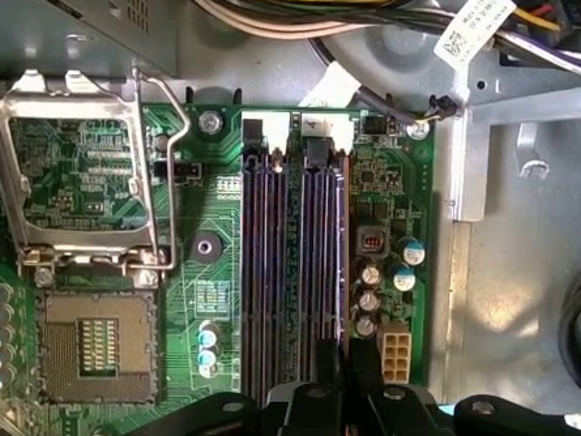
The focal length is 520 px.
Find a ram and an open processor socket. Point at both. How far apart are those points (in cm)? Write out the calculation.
Ram: pixel (341, 259), depth ≈ 17.5 cm
Open processor socket: pixel (94, 340), depth ≈ 18.3 cm
Offset in the image plane ≈ 9.2 cm
Depth offset = 18.3 − 17.5 = 0.8 cm
Distance = √(offset in the image plane² + depth offset²) = √(9.2² + 0.8²) = 9.2 cm
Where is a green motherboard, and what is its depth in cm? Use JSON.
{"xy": [210, 273], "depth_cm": 18.3}
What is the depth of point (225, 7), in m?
0.163
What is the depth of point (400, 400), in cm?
11.4
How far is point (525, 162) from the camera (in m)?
0.176
